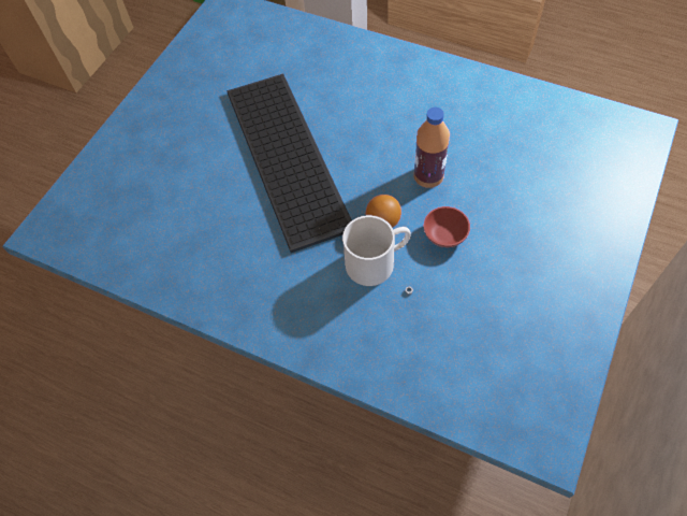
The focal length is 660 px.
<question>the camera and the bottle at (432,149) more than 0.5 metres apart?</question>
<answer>Yep.</answer>
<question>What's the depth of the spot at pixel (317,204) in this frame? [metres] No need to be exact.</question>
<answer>1.3 metres.</answer>
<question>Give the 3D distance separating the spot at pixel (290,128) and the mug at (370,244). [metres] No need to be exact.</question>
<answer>0.3 metres.</answer>
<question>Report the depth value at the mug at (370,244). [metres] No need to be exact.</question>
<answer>1.2 metres.</answer>
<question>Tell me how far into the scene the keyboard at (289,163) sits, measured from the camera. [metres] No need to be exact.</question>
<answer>1.3 metres.</answer>
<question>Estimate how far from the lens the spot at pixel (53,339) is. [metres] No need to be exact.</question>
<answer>2.2 metres.</answer>
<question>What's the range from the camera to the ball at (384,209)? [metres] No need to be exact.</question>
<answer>1.2 metres.</answer>
